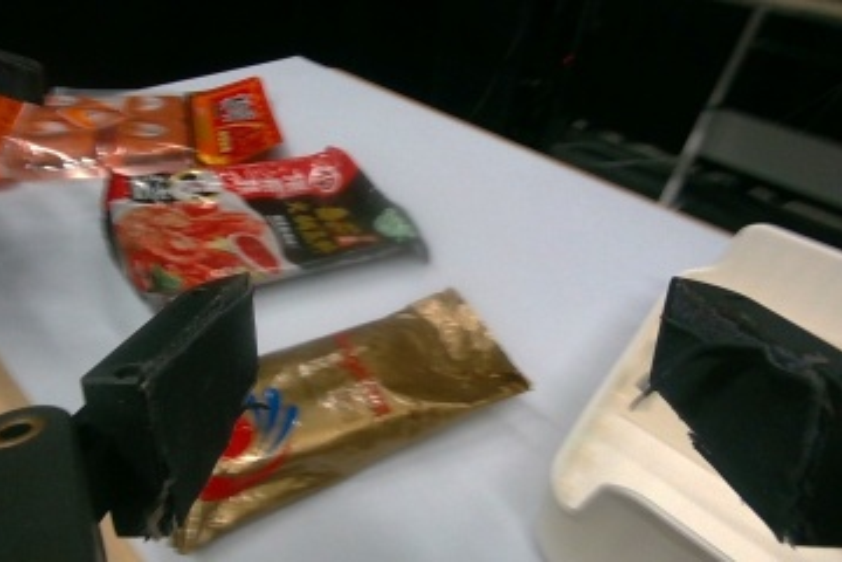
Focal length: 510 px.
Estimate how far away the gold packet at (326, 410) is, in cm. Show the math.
True size ≈ 7.6 cm
Endpoints: (295, 346), (355, 471)
Size in pixels = √((355 - 295)² + (471 - 346)²) = 139 px
Depth = focal length × true size / size in pixels = 510 × 7.6 / 139 = 27.9 cm
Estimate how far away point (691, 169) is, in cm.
166.5
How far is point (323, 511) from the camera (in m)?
0.239
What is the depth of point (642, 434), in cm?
28.7
